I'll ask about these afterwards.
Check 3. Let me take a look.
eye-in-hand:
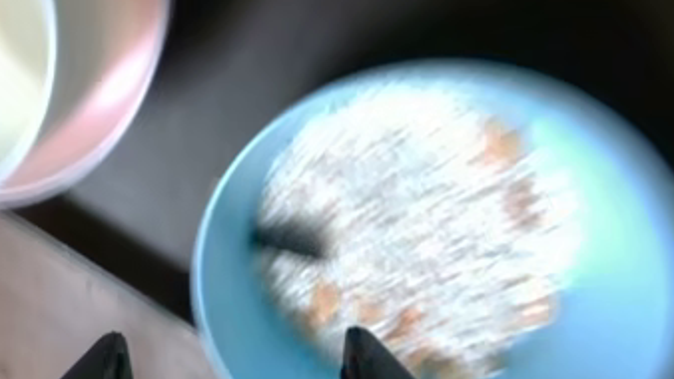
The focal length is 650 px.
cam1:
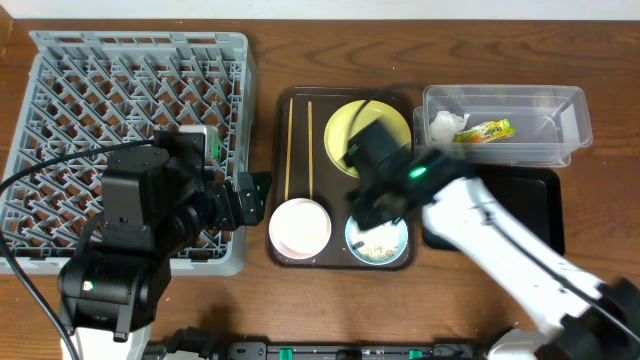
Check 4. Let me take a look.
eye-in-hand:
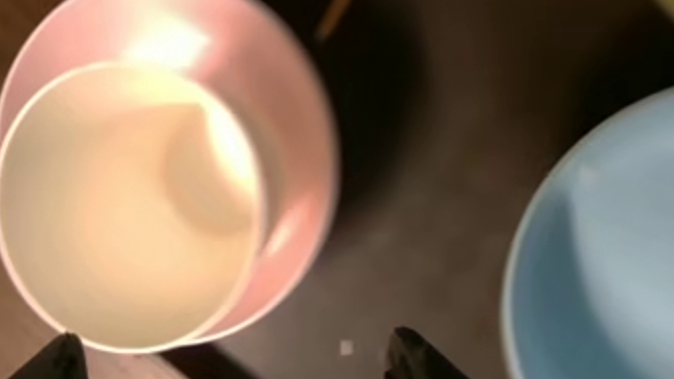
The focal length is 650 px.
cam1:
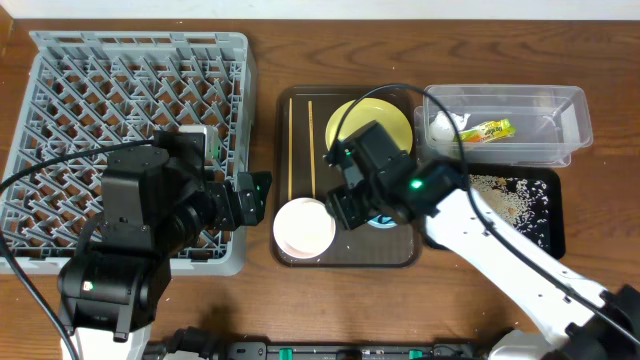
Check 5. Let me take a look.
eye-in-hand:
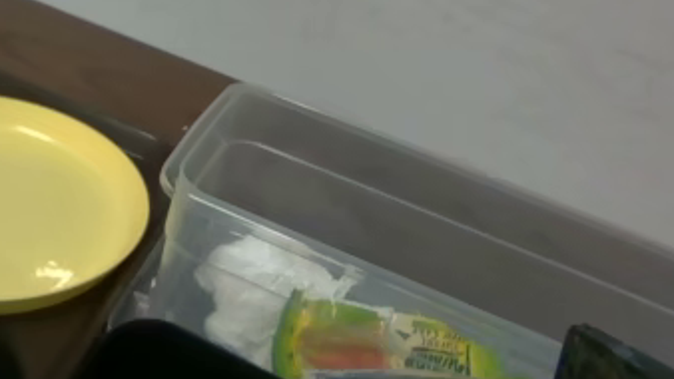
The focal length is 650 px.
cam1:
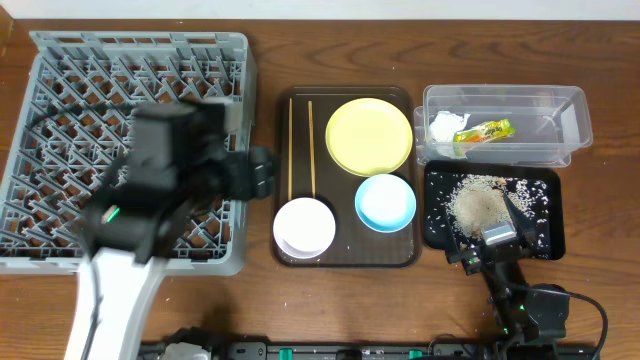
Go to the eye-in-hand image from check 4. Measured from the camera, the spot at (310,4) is twenty-three centimetres away.
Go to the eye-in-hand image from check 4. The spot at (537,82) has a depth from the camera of twenty-two centimetres.
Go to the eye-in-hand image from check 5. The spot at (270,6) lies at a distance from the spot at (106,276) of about thirty-three centimetres.
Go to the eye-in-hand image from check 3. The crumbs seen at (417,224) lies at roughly twenty-two centimetres from the camera.
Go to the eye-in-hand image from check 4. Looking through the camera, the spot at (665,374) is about twenty-two centimetres away.
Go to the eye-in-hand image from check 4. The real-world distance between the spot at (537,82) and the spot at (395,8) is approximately five centimetres.
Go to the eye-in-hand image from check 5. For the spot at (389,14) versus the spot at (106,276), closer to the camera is the spot at (106,276).
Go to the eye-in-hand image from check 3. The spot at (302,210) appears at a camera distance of twenty-two centimetres.
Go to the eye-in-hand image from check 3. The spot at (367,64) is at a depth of twenty-one centimetres.
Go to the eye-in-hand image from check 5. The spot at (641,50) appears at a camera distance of fifty-seven centimetres.
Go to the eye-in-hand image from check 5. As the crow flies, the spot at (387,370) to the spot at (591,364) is twenty-five centimetres.
